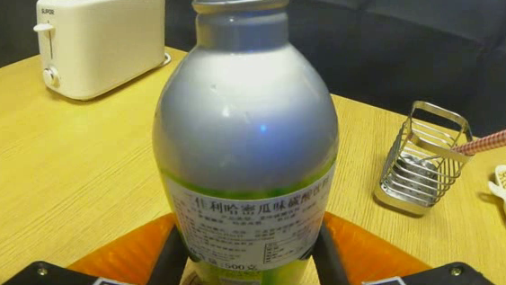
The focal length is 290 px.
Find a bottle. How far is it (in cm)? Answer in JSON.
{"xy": [244, 114], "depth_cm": 7.4}
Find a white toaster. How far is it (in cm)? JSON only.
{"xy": [100, 31], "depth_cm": 37.2}
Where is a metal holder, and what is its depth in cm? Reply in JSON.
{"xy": [423, 164], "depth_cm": 26.4}
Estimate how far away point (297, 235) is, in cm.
9.4
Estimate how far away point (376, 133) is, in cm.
38.6
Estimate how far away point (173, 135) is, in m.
0.079
